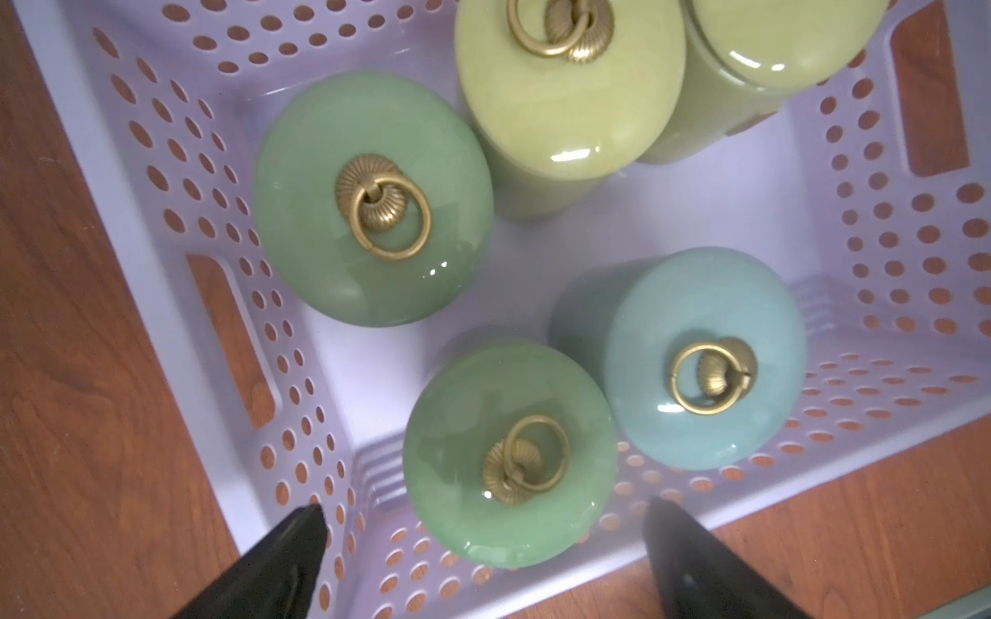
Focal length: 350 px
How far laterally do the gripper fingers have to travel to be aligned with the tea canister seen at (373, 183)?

left: 1.4 inches

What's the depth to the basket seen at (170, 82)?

6.0 inches

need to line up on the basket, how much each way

left: 5.5 inches; up: 4.1 inches

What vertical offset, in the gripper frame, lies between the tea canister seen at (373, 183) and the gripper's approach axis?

up: 2.9 inches

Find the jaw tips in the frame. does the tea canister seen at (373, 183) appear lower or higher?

higher

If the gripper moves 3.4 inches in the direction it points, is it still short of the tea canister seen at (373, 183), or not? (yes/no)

no

